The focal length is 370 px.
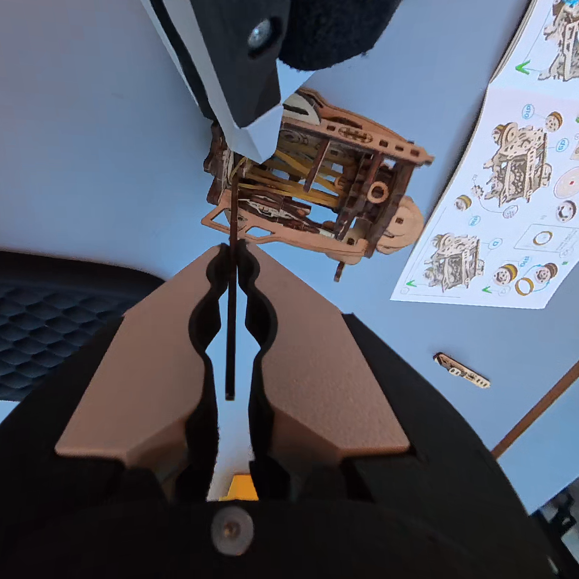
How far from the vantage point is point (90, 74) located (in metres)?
0.166

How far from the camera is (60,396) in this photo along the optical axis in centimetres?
6.9

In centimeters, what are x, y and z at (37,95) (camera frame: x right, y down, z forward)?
(-13.0, -10.0, 16.5)

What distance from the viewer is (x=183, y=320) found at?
0.298 feet

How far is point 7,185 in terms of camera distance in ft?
0.606

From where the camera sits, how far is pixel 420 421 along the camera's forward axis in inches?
2.93

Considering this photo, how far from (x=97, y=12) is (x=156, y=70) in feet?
0.112

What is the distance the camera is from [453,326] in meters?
0.339

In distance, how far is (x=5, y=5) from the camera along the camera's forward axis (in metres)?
0.143

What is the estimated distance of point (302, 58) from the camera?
3.46 inches

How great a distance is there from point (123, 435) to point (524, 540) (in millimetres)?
64

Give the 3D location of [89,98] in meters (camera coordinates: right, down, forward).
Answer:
(-0.106, -0.100, 0.172)

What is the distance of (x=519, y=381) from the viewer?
16.10 inches

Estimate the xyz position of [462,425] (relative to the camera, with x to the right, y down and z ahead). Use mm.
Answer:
(31, 25, 75)
